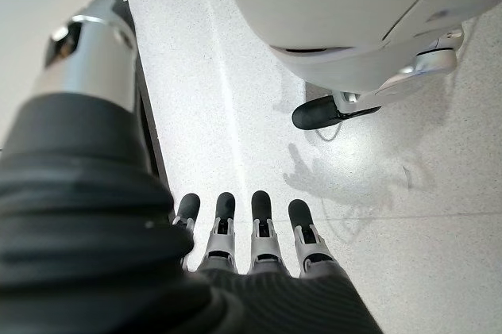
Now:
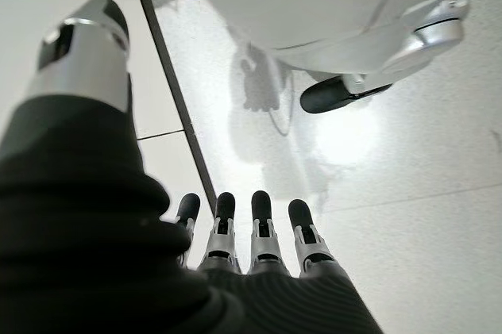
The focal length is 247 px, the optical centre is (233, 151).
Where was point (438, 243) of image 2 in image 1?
[354, 264]
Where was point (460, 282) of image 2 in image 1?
[371, 305]
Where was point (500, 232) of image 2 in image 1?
[410, 263]
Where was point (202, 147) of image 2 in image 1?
[163, 150]
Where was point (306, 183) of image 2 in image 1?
[247, 194]
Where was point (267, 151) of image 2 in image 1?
[217, 161]
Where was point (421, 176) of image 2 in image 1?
[342, 201]
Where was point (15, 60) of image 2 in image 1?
out of view
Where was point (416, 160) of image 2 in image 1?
[339, 186]
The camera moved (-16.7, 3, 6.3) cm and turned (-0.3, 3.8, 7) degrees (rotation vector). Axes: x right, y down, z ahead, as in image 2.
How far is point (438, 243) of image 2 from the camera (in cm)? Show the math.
In image 1: (354, 264)
Lens distortion: too large to triangulate
Depth by eye ≈ 54.5 cm
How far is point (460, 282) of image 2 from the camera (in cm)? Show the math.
In image 1: (371, 305)
Lens distortion: too large to triangulate
Depth by eye ≈ 54.8 cm
